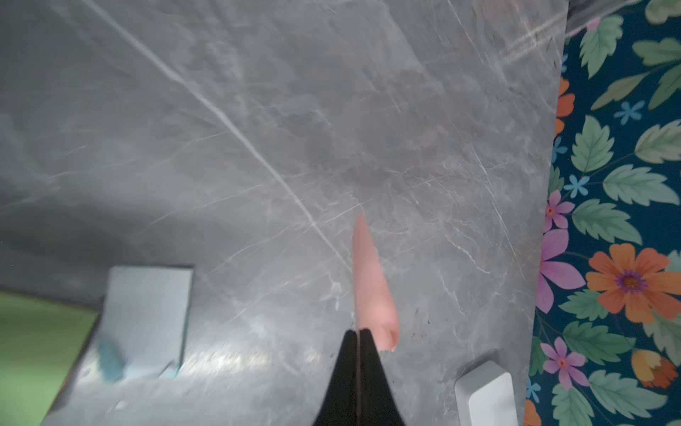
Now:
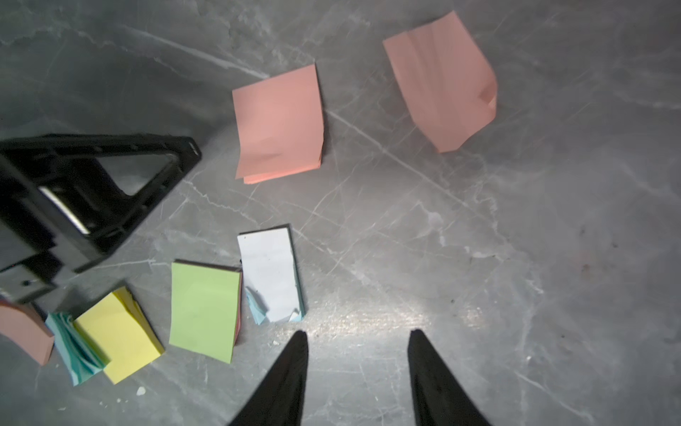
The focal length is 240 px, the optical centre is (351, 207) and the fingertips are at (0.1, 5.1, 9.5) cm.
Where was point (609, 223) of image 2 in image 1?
[429, 308]
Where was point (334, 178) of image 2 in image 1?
[261, 233]
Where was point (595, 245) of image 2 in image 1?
[420, 321]
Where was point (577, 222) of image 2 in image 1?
[415, 305]
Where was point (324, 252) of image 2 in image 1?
[227, 301]
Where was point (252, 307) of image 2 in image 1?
[99, 360]
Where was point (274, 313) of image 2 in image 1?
[138, 367]
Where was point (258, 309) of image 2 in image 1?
[112, 362]
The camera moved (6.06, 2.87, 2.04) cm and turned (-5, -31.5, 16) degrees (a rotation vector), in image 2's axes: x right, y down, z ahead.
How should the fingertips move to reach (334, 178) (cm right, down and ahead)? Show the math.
Match in image 1: (261, 233)
Lens distortion: small
With the camera's turn undone = (261, 233) rotated by (5, 31.5, -16) degrees = (403, 216)
Shift in x = 403 - 334 = 69 px
Pixels from centre = 403 - 351 = 52 px
Depth = (focal length × move right - pixels from centre × move ahead) / shift = (240 × 6.06 - 52 × 2.04) / 69 = (1454.4 - 106.08) / 69 = 1348.32 / 69 = 19.5 cm
Right of the camera ≈ -1.3 cm
Down from the camera ≈ -2.2 cm
Offset = (right, down, depth) - fingertips = (-1.3, -2.2, 19.5) - (0.1, 5.1, 9.5) = (-1.4, -7.3, 10.0) cm
Would closing now pinch that exact spot? no
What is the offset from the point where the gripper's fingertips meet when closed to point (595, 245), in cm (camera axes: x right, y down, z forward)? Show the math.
Match in image 1: (420, 321)
Lens distortion: small
With the camera's turn undone = (420, 321) rotated by (5, 31.5, -16) degrees = (649, 286)
Shift in x = 649 - 595 = 54 px
Pixels from centre = 649 - 351 = 298 px
Depth = (focal length × move right - pixels from centre × move ahead) / shift = (240 × 6.06 - 298 × 2.04) / 54 = (1454.4 - 607.92) / 54 = 846.48 / 54 = 15.7 cm
Right of the camera ≈ 16.1 cm
Down from the camera ≈ 2.3 cm
Offset = (right, down, depth) - fingertips = (16.1, 2.3, 15.7) - (0.1, 5.1, 9.5) = (16.0, -2.8, 6.2) cm
Would closing now pinch that exact spot? no
